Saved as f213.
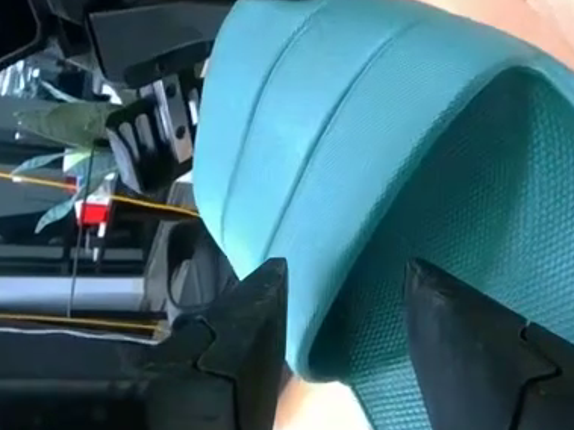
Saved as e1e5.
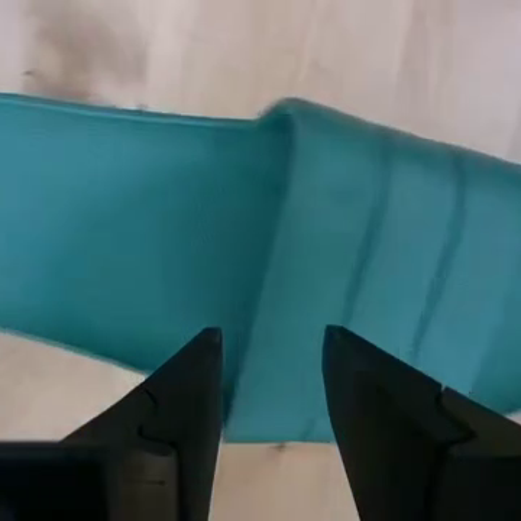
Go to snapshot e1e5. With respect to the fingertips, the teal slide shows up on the left side of the frame.
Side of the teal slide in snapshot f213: right.
